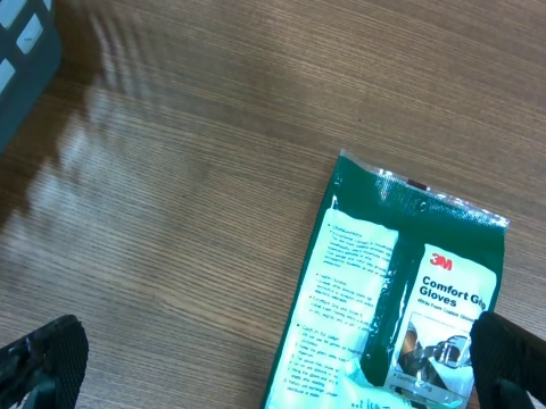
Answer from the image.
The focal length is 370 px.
<question>closest to cam between pixel column 182, row 285 and pixel column 246, row 63?</question>
<answer>Pixel column 182, row 285</answer>
<question>What's the as-the-crow-flies distance from the glove pack @ column 404, row 295 to pixel column 243, row 243? [cm]</question>
<answer>Roughly 11.0 cm</answer>
<question>How far off is pixel column 337, row 273 from whoever took this picture? [cm]</question>
<answer>Roughly 23.4 cm</answer>
<question>How far off is pixel column 246, row 63 from pixel column 304, row 261? [cm]</question>
<answer>Roughly 15.5 cm</answer>
<question>How far does the glove pack @ column 404, row 295 lie from the point of view of this shot? [cm]</question>
<answer>Roughly 23.6 cm</answer>
<question>Give me the direct distance from pixel column 337, row 273 to pixel column 15, row 58. [cm]</question>
<answer>Roughly 22.6 cm</answer>
<question>Estimate how far from the lens pixel column 304, row 261 is. [cm]</question>
<answer>Roughly 24.4 cm</answer>
